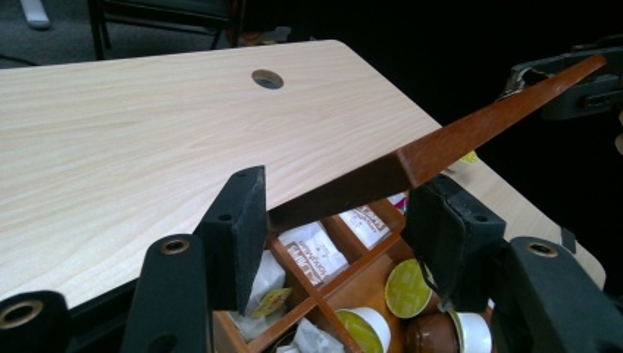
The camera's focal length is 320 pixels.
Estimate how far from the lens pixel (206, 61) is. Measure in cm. 46.2 centimeters, roughly.
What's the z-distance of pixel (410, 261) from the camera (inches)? 11.9 inches or so.
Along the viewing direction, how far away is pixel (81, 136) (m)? 0.312 meters, roughly.
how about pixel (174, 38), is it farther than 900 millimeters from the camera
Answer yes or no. Yes.
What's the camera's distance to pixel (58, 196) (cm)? The camera is 26.8 centimeters from pixel (58, 196).
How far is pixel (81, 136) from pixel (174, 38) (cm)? That's roughly 144.6 centimeters.
